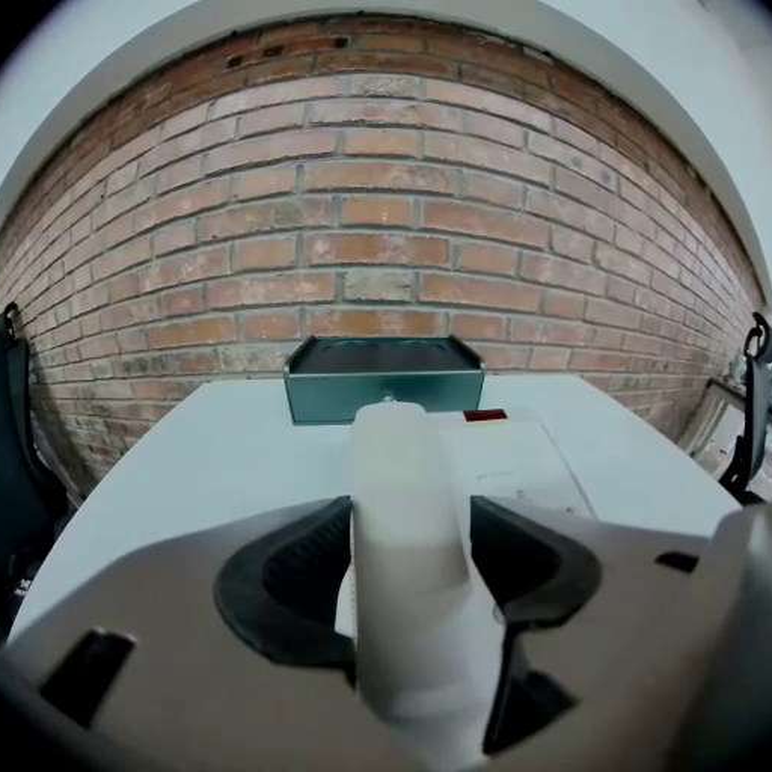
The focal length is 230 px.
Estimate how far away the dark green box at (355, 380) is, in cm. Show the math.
Physical size: about 23.9 cm
Opposite edges: (284, 380), (483, 380)
Apparent size = 483 - 284 = 199 px
Distance = focal length * physical size / apparent size = 230 * 23.9 / 199 = 27.6 cm
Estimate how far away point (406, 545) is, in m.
0.096
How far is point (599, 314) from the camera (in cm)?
41.9
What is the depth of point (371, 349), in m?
0.341
